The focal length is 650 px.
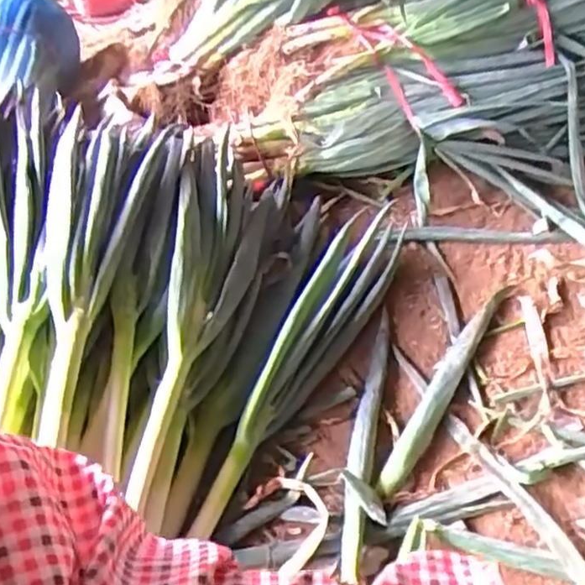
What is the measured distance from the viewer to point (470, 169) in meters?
1.409

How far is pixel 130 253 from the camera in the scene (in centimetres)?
103.8

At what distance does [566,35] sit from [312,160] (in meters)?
0.673

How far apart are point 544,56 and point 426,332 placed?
2.531 feet

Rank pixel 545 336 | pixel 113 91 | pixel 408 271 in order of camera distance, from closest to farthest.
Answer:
pixel 545 336 → pixel 408 271 → pixel 113 91

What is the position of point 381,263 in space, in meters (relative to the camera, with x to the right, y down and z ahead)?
(0.170, -0.056, 1.247)

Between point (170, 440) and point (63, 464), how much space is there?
610mm

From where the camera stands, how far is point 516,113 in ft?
4.628

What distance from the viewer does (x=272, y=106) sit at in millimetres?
1355

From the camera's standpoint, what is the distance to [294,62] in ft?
4.570

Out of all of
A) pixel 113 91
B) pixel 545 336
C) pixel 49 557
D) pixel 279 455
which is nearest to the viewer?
pixel 49 557

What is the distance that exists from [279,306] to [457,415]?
1.087ft

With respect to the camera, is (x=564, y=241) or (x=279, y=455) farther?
(x=564, y=241)

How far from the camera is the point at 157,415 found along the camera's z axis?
2.934 feet

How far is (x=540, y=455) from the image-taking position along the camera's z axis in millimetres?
932

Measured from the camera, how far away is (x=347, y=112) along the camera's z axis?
1.366m

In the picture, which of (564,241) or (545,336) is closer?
(545,336)

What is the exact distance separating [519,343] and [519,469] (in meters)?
0.272

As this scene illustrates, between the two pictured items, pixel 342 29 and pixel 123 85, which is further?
pixel 123 85

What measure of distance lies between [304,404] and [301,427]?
3.7 centimetres

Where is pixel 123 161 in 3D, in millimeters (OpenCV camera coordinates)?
(-290, -225, 1114)

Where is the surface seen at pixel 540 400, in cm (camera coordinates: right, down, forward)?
(38.3, 16.7, 101.0)

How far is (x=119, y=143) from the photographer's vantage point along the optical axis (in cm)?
111.2
